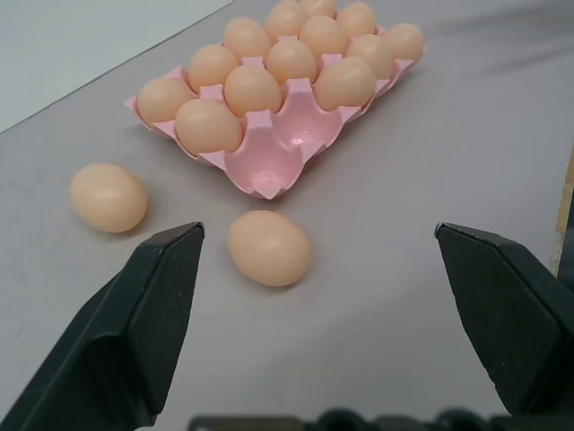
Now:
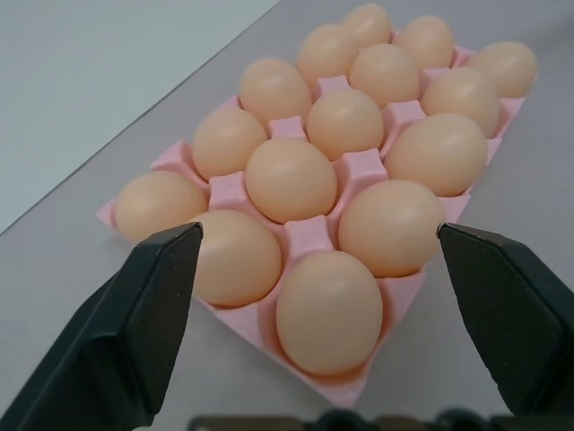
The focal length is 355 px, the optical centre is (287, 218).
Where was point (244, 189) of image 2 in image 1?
[222, 94]
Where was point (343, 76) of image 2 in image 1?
[295, 36]
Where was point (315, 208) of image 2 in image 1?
[265, 106]
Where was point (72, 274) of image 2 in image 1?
[101, 146]
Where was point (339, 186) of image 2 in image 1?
[283, 98]
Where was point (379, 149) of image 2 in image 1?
[312, 82]
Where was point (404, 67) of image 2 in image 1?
[335, 32]
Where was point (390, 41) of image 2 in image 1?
[333, 18]
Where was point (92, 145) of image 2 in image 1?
[112, 72]
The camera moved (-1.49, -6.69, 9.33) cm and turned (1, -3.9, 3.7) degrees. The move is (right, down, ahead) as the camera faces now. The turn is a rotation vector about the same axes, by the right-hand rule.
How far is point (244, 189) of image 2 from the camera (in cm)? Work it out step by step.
Match in image 1: (222, 94)
Lens distortion: small
With the camera's turn undone = (222, 94) rotated by (-1, 3.9, -3.7) degrees = (239, 106)
Shift in y = 106 - 189 = -83 px
Pixels from centre = 106 - 218 = -112 px
Depth = (focal length * move down - pixels from centre * move ahead) / shift = (355 * (-6.69) - (-112) * 9.33) / (-83) = (-2374.95 - (-1044.96)) / (-83) = -1329.99 / (-83) = 16.0 cm
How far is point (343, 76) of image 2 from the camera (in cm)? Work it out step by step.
Match in image 1: (295, 36)
Lens distortion: small
With the camera's turn undone = (295, 36) rotated by (-1, 3.9, -3.7) degrees = (308, 42)
Shift in x = 308 - 343 = -35 px
Pixels from centre = 308 - 287 = 21 px
Depth = (focal length * move right - pixels from centre * move ahead) / shift = (355 * (-1.49) - 21 * 9.33) / (-35) = (-528.95 - 195.93) / (-35) = -724.88 / (-35) = 20.7 cm
